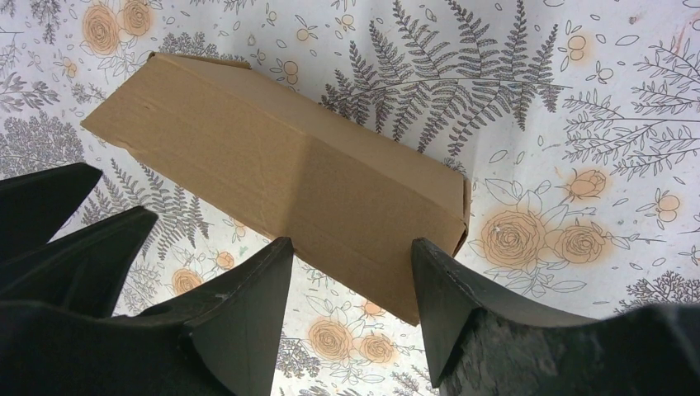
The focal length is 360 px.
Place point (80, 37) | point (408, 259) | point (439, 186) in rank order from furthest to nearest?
point (80, 37)
point (439, 186)
point (408, 259)

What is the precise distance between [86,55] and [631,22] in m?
0.404

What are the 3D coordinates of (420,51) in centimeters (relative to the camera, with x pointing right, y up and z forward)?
(4.3, 9.7, 22.9)

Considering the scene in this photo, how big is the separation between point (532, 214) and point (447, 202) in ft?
0.331

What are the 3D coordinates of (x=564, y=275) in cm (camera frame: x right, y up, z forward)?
(14.1, -4.9, 23.7)

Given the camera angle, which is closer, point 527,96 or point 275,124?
point 275,124

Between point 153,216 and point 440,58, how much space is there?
19.1 cm

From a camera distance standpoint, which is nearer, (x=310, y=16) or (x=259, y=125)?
(x=259, y=125)

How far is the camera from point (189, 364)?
0.059 metres

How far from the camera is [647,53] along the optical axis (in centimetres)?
19.5

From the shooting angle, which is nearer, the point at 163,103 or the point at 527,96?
the point at 163,103

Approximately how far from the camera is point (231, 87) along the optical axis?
0.570 feet

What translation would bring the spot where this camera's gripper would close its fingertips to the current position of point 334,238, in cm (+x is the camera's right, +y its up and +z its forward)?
(-0.7, 0.2, 0.9)

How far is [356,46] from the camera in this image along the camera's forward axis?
0.787 ft

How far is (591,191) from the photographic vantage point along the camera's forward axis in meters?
0.220

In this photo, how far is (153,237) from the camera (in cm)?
33.9

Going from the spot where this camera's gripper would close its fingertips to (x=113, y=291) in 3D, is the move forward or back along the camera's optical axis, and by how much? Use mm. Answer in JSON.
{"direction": "forward", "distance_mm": 24}

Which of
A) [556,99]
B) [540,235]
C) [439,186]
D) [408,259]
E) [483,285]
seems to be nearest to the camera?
[483,285]

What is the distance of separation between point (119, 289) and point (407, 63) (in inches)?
8.28

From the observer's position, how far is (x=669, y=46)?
7.53 inches

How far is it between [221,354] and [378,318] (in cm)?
23.0

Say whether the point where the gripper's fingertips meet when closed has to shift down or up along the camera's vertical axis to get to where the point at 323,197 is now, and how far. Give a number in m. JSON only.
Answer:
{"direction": "up", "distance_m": 0.020}

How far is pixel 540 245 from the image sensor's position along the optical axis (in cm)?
23.7

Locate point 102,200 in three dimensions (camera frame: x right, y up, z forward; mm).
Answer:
(-246, 2, 347)

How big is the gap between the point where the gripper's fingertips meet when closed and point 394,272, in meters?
0.023

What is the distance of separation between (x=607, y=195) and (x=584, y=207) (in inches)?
0.55

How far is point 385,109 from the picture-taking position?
245 mm
